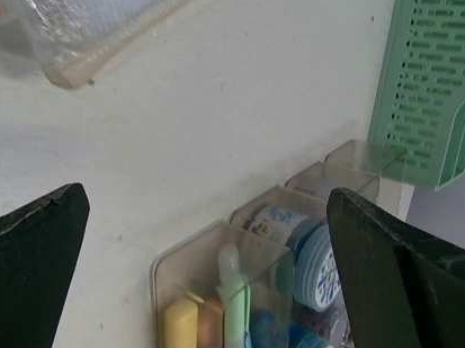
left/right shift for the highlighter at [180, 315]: left 2.2 cm
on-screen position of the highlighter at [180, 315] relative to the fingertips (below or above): below
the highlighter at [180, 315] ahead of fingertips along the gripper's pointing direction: 1.6 cm
